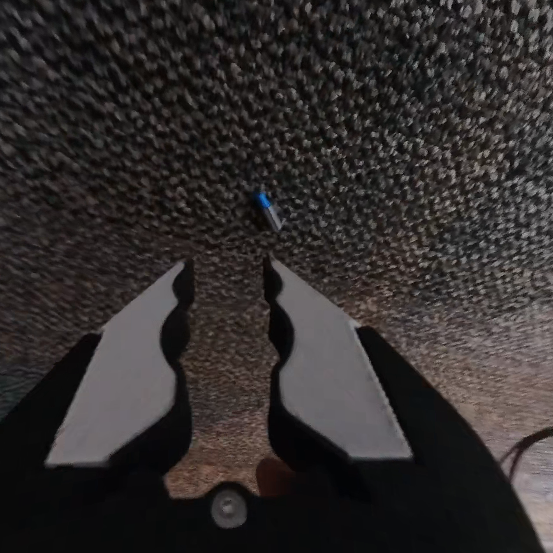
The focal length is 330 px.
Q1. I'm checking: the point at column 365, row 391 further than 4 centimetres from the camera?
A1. yes

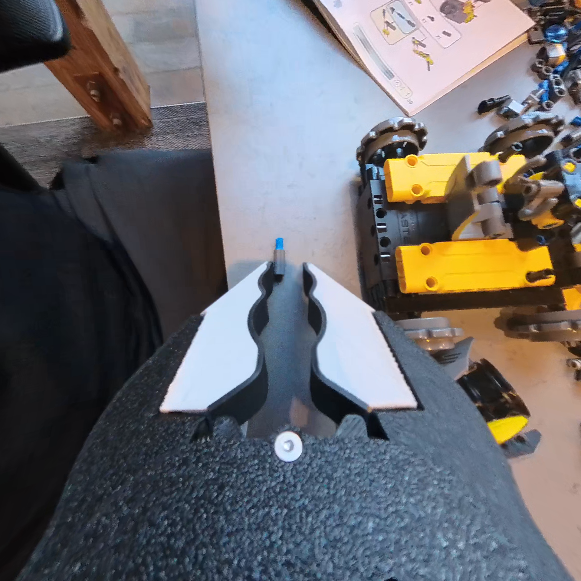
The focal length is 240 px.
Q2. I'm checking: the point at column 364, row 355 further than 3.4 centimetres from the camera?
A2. yes

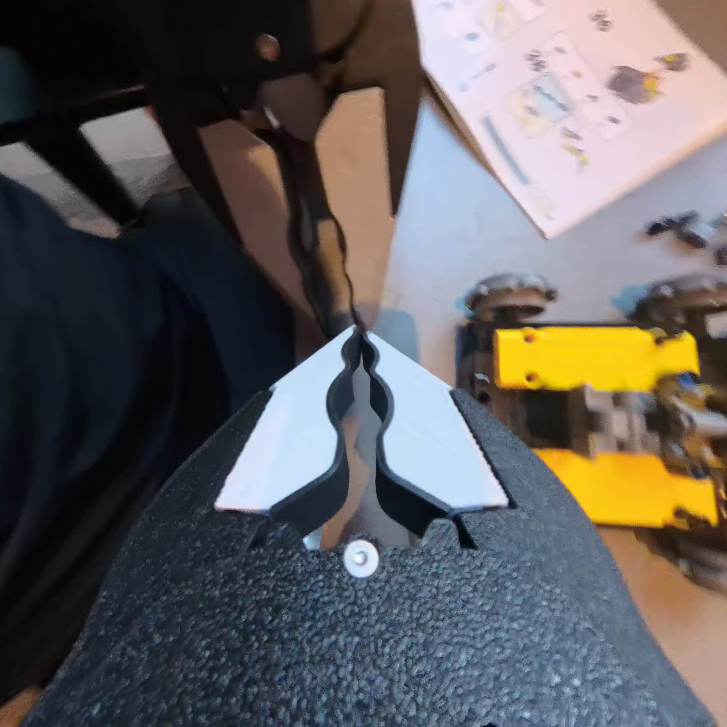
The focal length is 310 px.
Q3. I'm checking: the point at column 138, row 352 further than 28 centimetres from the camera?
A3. no

